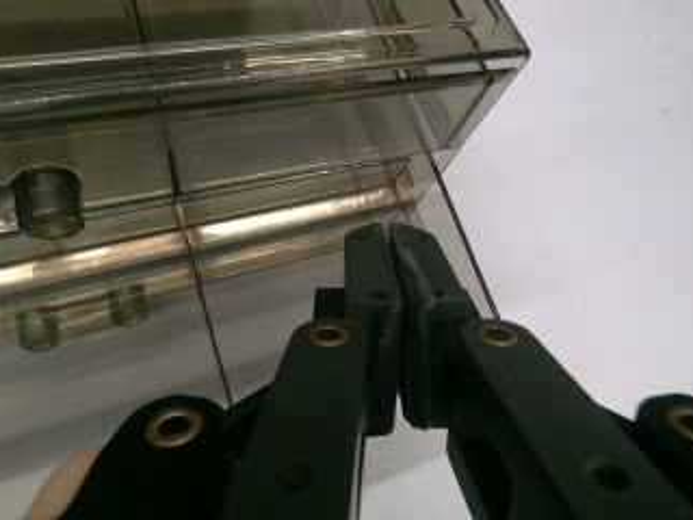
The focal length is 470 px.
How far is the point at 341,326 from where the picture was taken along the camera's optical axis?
0.254 ft

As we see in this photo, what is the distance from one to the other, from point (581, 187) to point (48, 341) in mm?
235

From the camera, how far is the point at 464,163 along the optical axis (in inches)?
8.70

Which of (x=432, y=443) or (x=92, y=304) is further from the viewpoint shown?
(x=432, y=443)

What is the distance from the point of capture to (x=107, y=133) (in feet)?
0.279

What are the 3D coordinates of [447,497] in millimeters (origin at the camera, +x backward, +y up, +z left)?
(-165, -84, -36)

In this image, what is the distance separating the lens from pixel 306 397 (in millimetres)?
62

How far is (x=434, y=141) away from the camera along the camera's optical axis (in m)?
0.127

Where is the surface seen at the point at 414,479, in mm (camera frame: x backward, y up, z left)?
(-165, -78, -24)

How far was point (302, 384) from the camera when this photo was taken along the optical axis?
0.211 ft

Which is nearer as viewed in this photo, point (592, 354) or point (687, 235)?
point (592, 354)

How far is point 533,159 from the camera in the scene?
0.233 metres

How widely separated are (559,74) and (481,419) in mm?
252

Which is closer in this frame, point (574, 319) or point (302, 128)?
point (302, 128)

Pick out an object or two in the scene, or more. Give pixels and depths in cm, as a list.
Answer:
- box (111, 139): 8.7 cm

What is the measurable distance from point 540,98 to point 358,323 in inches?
8.57

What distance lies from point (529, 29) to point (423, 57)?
0.211 meters

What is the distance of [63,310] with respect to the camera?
14.1 centimetres
